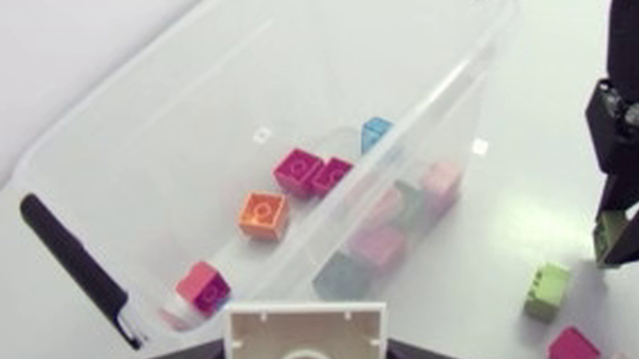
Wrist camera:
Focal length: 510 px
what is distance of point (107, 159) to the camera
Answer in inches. It's roughly 12.3 inches from the lens.
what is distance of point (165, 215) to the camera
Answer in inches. It's roughly 14.4 inches from the lens.
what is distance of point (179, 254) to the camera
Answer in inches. It's roughly 15.2 inches from the lens.
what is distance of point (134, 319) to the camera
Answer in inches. It's roughly 7.6 inches from the lens.
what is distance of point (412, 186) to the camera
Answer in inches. It's roughly 11.9 inches from the lens.
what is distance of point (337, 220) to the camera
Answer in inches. It's roughly 8.3 inches from the lens.
